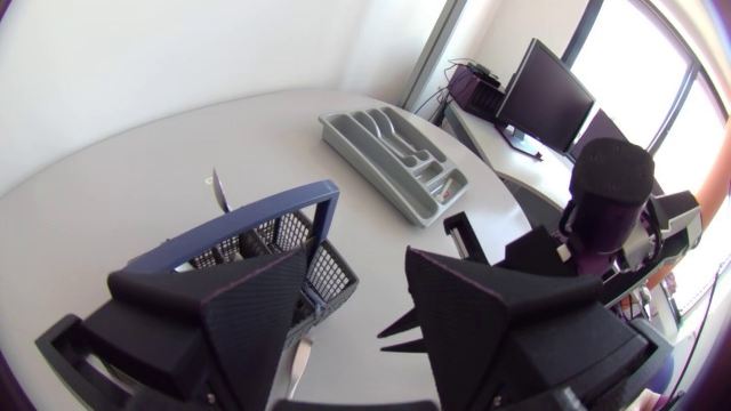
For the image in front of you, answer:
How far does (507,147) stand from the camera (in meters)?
1.130

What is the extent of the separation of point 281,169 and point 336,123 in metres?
0.209

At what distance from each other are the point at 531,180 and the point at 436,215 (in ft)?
2.478

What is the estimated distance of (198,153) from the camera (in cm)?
47.1

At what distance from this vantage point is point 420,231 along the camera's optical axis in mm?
525

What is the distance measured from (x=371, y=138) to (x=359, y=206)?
0.188 metres

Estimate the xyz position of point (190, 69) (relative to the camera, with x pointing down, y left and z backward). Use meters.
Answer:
(-0.288, 0.404, -0.495)

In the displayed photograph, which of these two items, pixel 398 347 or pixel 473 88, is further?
pixel 473 88

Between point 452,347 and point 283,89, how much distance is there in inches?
33.67

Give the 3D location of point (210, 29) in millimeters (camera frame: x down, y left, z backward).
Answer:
(-374, 342, -462)

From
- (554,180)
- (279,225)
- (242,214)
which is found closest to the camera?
(242,214)

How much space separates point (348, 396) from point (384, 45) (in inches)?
44.95

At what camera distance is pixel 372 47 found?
93.9cm

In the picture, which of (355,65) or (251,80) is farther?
(355,65)

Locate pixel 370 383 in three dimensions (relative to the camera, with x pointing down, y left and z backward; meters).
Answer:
(0.273, -0.022, -0.283)

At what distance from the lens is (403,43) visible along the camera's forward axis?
1058 millimetres

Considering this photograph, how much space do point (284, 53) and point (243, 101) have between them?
19.1 cm

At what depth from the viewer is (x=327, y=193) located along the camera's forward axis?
0.221m

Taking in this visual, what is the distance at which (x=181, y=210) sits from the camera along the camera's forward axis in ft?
1.217

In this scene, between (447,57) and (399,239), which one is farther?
(447,57)

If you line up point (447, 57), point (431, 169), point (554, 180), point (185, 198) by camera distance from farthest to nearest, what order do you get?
point (447, 57)
point (554, 180)
point (431, 169)
point (185, 198)

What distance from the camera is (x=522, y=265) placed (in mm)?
114

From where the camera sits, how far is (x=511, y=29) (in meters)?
1.498
